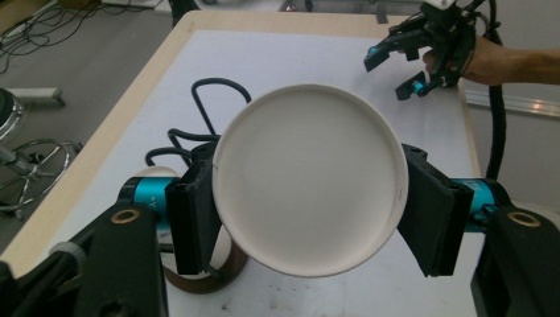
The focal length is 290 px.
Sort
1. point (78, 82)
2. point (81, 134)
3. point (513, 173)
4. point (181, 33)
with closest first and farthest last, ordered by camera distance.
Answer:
point (181, 33), point (513, 173), point (81, 134), point (78, 82)

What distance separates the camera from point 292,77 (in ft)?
1.628

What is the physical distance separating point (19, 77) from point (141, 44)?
28.99 inches

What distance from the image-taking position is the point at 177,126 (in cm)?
45.3

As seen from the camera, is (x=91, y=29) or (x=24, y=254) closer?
(x=24, y=254)

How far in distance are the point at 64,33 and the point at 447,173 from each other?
2.497 meters

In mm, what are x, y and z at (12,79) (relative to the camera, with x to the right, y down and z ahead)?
(-1589, -466, 1691)

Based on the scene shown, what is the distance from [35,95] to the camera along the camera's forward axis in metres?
1.474

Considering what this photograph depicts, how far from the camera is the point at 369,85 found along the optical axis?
47.0 centimetres

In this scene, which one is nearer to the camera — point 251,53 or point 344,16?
point 251,53

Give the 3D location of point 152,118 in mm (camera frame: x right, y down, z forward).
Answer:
(-209, -66, 469)

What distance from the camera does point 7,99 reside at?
0.891 m

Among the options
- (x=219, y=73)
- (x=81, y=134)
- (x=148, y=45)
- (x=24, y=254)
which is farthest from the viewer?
(x=148, y=45)

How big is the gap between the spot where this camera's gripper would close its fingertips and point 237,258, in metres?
0.232

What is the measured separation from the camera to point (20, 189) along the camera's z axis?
1.134 m

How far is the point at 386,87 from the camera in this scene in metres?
0.462

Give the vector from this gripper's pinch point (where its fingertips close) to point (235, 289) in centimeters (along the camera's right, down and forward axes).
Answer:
(-5.7, 13.3, 19.1)

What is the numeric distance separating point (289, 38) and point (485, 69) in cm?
33.5

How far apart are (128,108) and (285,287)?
40.8 centimetres

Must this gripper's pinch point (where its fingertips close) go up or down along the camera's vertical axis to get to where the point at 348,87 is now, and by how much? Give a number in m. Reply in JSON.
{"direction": "up", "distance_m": 0.123}

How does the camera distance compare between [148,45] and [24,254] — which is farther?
[148,45]

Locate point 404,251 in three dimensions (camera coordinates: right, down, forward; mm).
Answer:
(136, 102, 311)

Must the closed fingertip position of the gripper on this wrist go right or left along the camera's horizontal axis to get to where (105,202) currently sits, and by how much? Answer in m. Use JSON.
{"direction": "left", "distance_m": 0.245}

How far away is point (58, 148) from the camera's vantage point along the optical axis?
3.950 feet

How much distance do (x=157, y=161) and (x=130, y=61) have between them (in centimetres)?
157.4

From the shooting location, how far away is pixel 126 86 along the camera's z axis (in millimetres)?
1554

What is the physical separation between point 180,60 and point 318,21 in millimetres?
295
